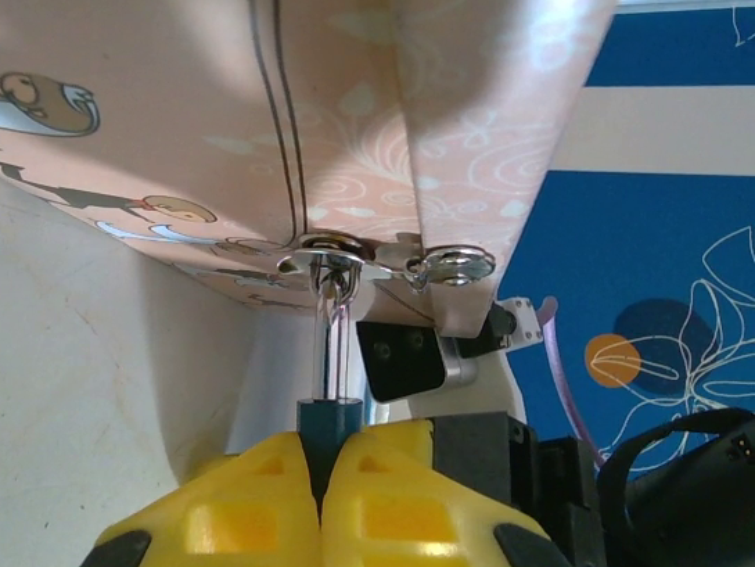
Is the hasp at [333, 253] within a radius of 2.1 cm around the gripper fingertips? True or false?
false
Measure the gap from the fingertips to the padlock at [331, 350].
0.020 m
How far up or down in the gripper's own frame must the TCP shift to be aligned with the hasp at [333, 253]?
up by 0.031 m
